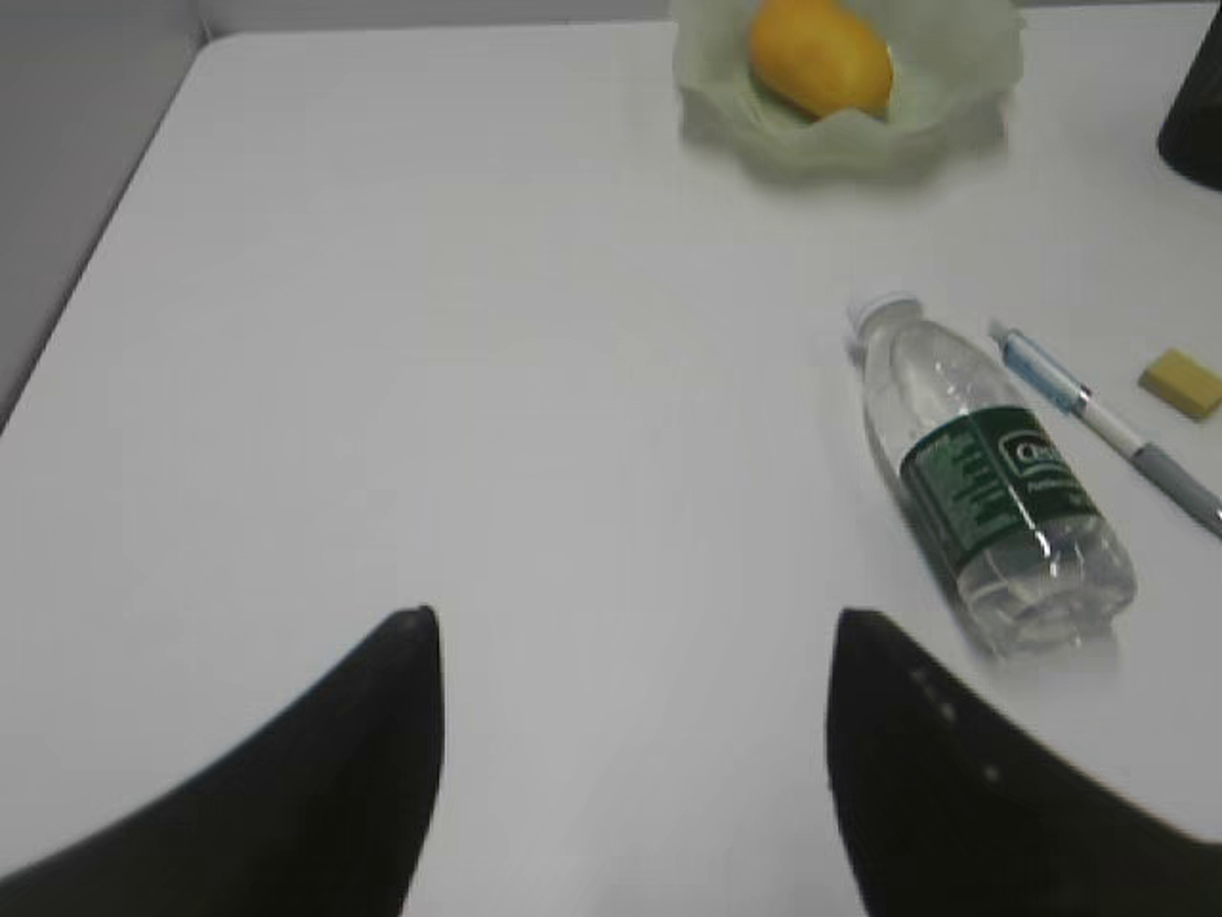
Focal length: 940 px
Query: Who's closer to the camera, the bottle at <1041, 568> or the blue-and-grey click pen at <1024, 354>?
Result: bottle
Query: Give an estimate of the distance between the blue-and-grey click pen at <1024, 354> and the small yellow eraser block at <1173, 377>. Use centimeters. Digits only.
Result: 6.5
Query: How big is the bottle at <1041, 568> along its longest side, in centimeters? Digits only.
Result: 16.5
